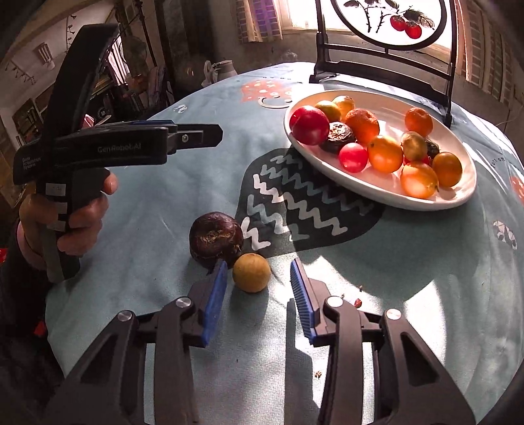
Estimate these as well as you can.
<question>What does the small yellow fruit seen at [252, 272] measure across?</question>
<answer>That'd be about 24 mm.</answer>
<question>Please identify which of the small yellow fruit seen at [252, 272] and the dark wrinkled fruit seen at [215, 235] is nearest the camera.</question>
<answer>That would be the small yellow fruit.</answer>
